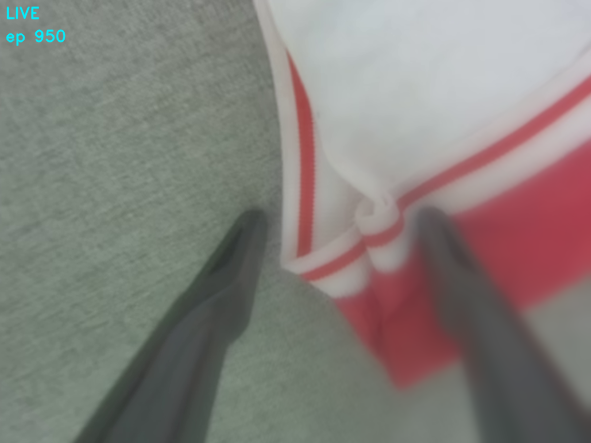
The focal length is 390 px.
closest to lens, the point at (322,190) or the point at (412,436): The point at (322,190).
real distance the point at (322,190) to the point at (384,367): 5.8 centimetres.
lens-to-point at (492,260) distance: 9.9 centimetres.
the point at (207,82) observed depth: 9.3 centimetres.
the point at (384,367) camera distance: 11.5 centimetres.
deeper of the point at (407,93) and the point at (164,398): The point at (407,93).
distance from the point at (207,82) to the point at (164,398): 6.6 centimetres.
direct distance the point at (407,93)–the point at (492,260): 5.1 centimetres.
